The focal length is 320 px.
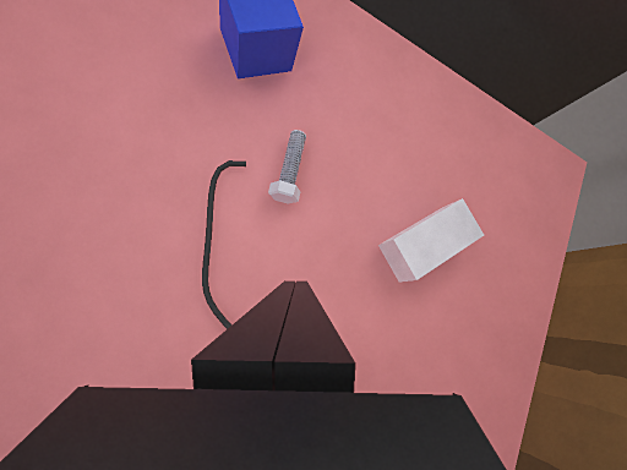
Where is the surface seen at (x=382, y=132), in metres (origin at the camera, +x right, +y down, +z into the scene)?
(0.076, -0.112, 0.347)

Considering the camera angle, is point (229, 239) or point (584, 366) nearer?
point (229, 239)

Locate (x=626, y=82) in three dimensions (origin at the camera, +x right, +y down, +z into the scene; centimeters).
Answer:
(194.7, -94.9, 196.8)

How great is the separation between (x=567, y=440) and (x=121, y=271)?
2.079 ft

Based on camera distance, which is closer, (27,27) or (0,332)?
(0,332)

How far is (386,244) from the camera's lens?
30.4 cm

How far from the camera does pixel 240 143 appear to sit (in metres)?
0.304

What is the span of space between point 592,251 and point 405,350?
0.513 metres

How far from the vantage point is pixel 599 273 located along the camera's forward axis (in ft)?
1.802

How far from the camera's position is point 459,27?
1.647 feet

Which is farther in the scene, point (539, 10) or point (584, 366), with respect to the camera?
point (584, 366)

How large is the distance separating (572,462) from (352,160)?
0.530m

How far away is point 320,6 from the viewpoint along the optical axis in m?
0.360

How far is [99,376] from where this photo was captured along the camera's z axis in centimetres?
23.9

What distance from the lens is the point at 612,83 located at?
1.931 metres

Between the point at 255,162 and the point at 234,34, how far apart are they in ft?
0.359

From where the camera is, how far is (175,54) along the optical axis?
305 millimetres
